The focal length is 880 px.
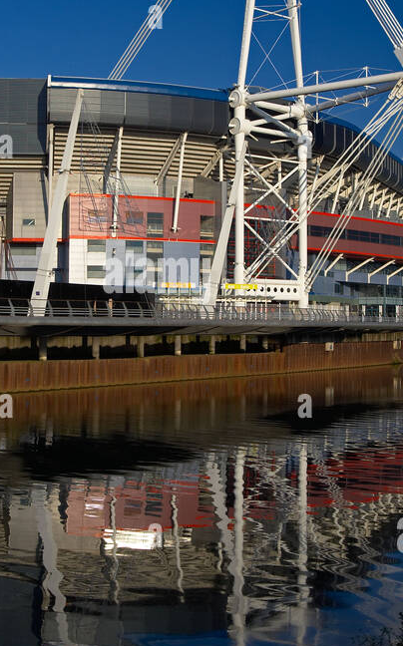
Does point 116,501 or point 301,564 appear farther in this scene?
point 116,501

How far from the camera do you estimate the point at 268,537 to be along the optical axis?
20.0 m

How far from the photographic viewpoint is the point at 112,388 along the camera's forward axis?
170ft

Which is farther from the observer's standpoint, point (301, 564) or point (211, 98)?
point (211, 98)

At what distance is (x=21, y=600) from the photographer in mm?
14740

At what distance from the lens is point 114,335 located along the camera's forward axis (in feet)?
180

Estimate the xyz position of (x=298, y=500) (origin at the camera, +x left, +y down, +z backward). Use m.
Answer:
(-2.68, 4.92, -24.42)

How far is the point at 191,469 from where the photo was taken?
29312mm

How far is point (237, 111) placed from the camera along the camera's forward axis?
5762 centimetres

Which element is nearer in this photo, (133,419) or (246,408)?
(133,419)

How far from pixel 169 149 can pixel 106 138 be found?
5.30 m

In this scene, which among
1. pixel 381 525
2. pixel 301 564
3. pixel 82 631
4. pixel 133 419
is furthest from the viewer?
pixel 133 419

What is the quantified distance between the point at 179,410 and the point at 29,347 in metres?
9.67

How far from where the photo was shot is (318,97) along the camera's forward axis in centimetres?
6350

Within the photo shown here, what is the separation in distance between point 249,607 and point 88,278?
52.9m

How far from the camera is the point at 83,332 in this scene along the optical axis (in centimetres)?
5171

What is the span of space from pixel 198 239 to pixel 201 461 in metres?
39.6

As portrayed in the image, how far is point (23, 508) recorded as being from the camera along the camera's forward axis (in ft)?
73.1

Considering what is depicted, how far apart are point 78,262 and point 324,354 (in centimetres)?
2288

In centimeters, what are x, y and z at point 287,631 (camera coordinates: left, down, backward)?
(-129, 464, -1326)

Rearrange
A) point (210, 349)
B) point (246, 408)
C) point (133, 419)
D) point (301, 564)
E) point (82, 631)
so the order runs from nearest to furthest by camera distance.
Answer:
point (82, 631)
point (301, 564)
point (133, 419)
point (246, 408)
point (210, 349)

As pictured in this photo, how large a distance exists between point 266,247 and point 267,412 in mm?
16153

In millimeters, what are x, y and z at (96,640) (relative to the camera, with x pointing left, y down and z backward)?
(1557, 4690, -12877)
